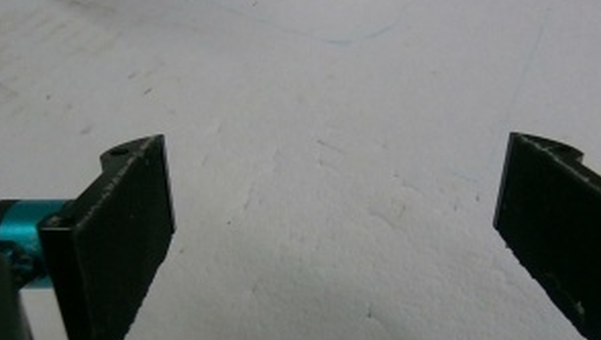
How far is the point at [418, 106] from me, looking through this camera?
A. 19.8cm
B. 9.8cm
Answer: A. 19.8cm
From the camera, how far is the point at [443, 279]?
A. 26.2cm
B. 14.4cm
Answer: B. 14.4cm
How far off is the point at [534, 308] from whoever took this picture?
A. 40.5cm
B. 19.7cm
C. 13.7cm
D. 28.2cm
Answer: C. 13.7cm
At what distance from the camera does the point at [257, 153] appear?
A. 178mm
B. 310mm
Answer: A. 178mm
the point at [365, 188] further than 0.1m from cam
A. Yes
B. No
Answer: A. Yes
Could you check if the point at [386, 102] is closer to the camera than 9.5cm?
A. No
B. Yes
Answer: A. No
